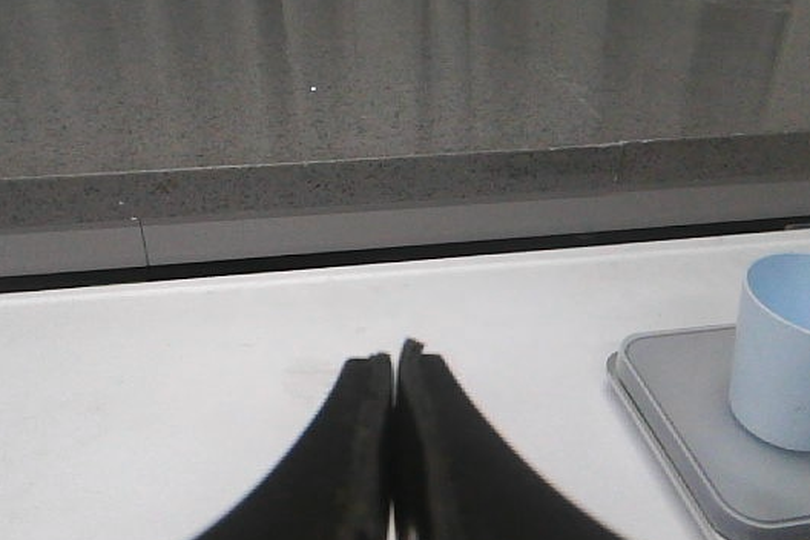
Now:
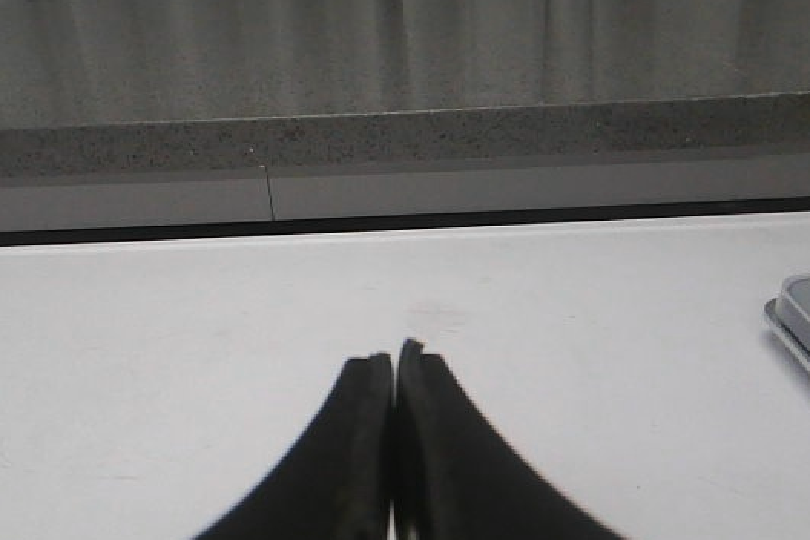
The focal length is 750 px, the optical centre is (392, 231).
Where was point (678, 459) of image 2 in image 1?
hidden
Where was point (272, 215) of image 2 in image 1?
[145, 261]
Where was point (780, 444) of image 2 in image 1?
[612, 503]
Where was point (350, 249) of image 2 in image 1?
[228, 297]
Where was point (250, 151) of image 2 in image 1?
[120, 204]
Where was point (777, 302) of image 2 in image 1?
[616, 361]
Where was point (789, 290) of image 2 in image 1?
[627, 351]
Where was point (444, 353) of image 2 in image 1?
hidden
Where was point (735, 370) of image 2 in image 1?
[580, 424]
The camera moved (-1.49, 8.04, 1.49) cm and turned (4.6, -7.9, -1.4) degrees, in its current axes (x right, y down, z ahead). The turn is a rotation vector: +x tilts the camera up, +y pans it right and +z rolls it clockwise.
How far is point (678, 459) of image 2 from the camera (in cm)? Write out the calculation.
Same point in image 1: hidden, so can't triangulate
Depth ≈ 35.4 cm
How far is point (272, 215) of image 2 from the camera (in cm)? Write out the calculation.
Same point in image 1: (145, 261)
Lens distortion: small
Corrected for the turn = (145, 261) rotated by (-4.6, 7.9, 1.4) degrees = (253, 315)
Parallax in y = 315 − 215 = 100 px
Pixels from centre = 315 − 231 = 84 px
Depth = (focal length × move down − pixels from centre × move ahead) ÷ parallax = (750 × 8.04 − 84 × 1.49) ÷ 100 = (6030 − 125.16) ÷ 100 = 5904.84 ÷ 100 = 59.0 cm
